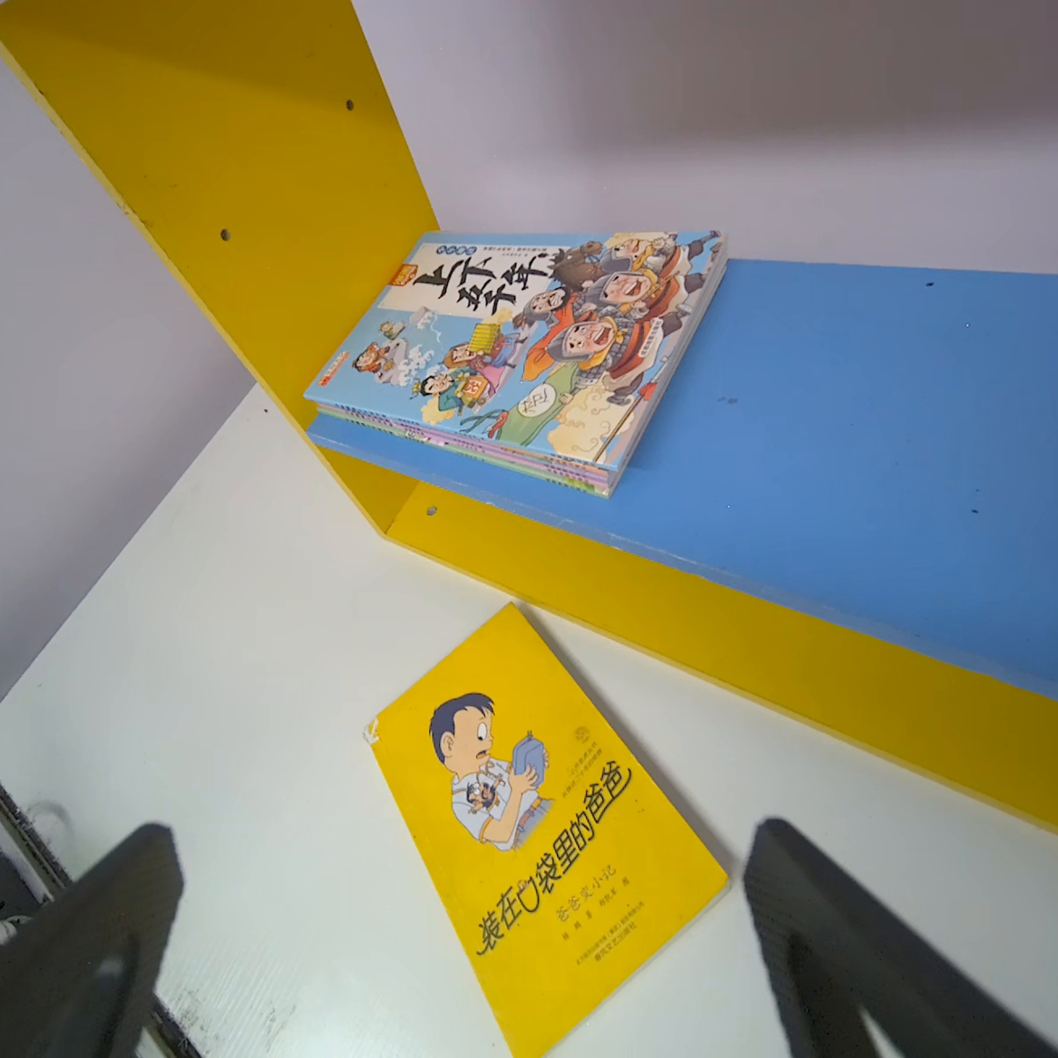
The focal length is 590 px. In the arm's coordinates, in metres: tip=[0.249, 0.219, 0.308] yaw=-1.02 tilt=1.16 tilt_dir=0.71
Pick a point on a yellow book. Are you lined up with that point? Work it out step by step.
Yellow book: at (574, 872)
Going straight down, the gripper lands at: (647, 976)
Offset right in the picture ≈ -0.031 m
Offset up in the picture ≈ 0.046 m
Picture right, in the arm's axes = (cos(yaw), sin(yaw)) = (cos(-1.02), sin(-1.02)) = (0.523, -0.852)
Picture up, in the arm's axes = (-sin(yaw), cos(yaw)) = (0.852, 0.523)
Move = offset right × picture right + offset up × picture up = -0.031 × (0.523, -0.852) + 0.046 × (0.852, 0.523) = (0.023, 0.050) m
Target = tip + move = (0.249, 0.219) + (0.023, 0.050) = (0.272, 0.269) m
Length of the move = √(0.023² + 0.050²) = 0.055 m
Lined up (within 0.02 m)? 0.055 ≥ 0.02, so no
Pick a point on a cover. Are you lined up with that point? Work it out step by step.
Cover: at (516, 346)
Going straight down, the gripper lands at: (647, 976)
Offset right in the picture ≈ -0.008 m
Offset up in the picture ≈ 0.288 m
Picture right, in the arm's axes = (cos(yaw), sin(yaw)) = (cos(-1.02), sin(-1.02)) = (0.523, -0.852)
Picture up, in the arm's axes = (-sin(yaw), cos(yaw)) = (0.852, 0.523)
Move = offset right × picture right + offset up × picture up = -0.008 × (0.523, -0.852) + 0.288 × (0.852, 0.523) = (0.241, 0.157) m
Target = tip + move = (0.249, 0.219) + (0.241, 0.157) = (0.490, 0.376) m
Length of the move = √(0.241² + 0.157²) = 0.288 m
Lined up (within 0.02 m)? 0.288 ≥ 0.02, so no
